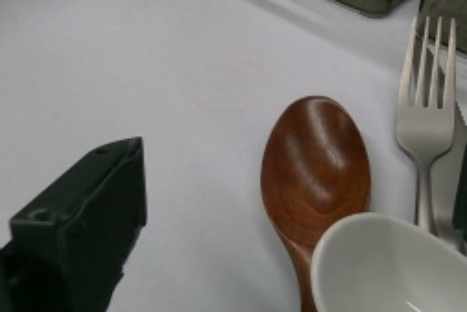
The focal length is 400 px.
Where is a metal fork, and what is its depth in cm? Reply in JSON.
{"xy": [425, 109], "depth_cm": 17.0}
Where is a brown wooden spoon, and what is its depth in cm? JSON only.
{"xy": [316, 178], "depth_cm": 14.7}
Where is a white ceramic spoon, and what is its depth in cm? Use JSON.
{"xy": [405, 298], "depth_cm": 11.1}
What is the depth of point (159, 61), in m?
0.226
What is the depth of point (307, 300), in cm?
11.9
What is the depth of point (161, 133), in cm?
18.9
